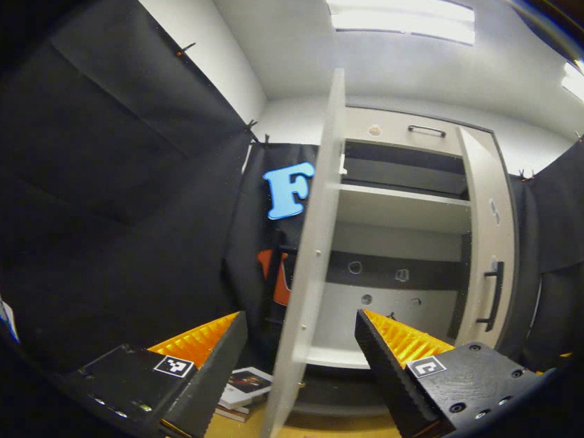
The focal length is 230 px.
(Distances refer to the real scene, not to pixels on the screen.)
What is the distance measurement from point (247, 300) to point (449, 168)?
1005 millimetres

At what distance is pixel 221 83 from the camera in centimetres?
129.0

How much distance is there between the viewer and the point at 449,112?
57.51 inches

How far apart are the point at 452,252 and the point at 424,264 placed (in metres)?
0.13

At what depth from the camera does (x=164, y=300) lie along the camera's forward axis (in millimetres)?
692

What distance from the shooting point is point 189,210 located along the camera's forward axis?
0.85 metres

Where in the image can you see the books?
(245,385)

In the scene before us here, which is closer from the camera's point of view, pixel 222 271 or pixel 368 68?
pixel 222 271

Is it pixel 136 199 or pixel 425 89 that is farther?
pixel 425 89

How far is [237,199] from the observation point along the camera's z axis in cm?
116.0

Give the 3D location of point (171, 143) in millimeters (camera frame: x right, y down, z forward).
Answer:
(-451, -308, 705)

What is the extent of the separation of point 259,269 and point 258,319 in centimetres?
27.9

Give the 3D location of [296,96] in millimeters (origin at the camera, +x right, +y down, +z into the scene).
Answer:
(17, -1377, 1943)

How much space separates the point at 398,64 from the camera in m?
1.23

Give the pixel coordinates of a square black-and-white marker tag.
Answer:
(171, 366)

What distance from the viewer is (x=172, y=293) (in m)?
0.74

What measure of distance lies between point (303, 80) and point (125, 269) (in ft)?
6.77

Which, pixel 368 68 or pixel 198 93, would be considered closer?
pixel 198 93

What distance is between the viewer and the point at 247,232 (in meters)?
1.08
